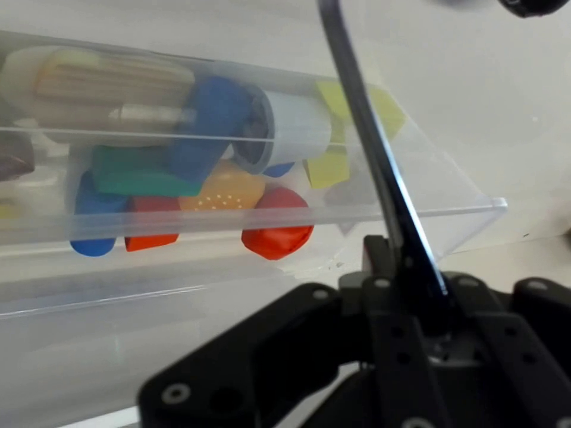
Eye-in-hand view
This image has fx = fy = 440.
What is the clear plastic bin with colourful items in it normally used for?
Storing small items
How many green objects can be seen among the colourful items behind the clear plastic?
There is one green object.
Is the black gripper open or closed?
Closed on a shiny strip
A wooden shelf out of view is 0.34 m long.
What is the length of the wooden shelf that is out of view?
The wooden shelf is 0.34 m long.
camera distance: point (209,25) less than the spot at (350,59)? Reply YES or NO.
NO
